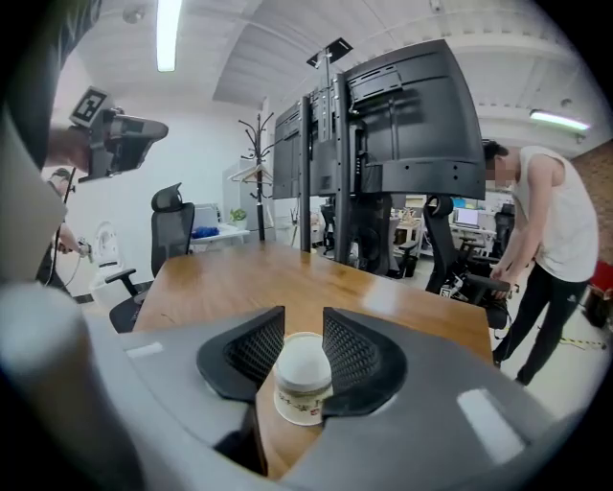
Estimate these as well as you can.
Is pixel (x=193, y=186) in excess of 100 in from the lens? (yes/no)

no

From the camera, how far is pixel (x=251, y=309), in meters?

0.266 m

